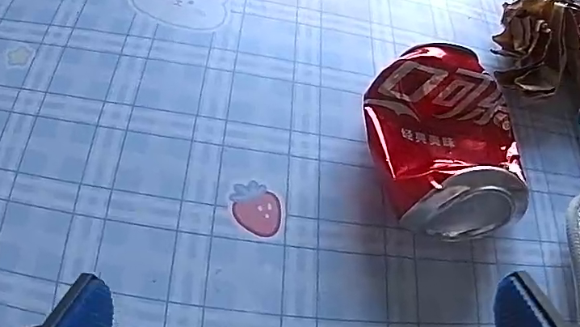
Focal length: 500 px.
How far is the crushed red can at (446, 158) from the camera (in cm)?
26.9
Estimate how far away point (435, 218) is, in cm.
22.7
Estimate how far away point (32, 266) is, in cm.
20.1
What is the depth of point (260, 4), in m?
0.33
